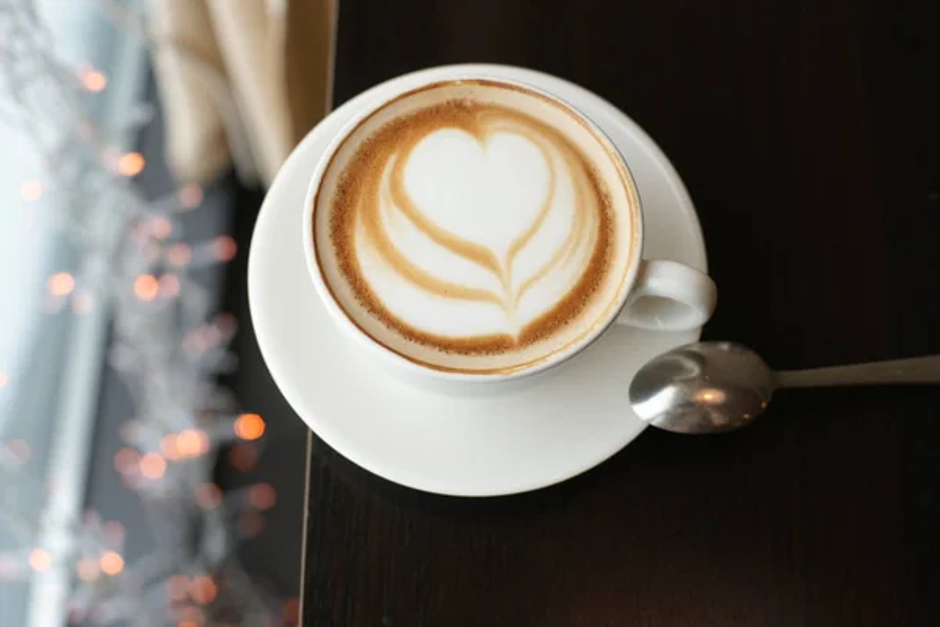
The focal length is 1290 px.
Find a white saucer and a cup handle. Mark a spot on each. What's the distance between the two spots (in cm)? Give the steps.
White saucer: at (433, 420), depth ≈ 43.2 cm
Cup handle: at (669, 297), depth ≈ 41.6 cm
Gap across the image ≈ 8.7 cm
Depth gap = 43.2 − 41.6 = 1.6 cm
Total distance = √(gap across the image² + depth gap²) = √(8.7² + 1.6²) = 8.8 cm
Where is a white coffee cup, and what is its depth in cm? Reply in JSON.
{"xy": [630, 306], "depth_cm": 43.1}
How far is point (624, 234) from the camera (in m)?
0.429
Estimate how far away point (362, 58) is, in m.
0.502
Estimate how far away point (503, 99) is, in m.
0.448
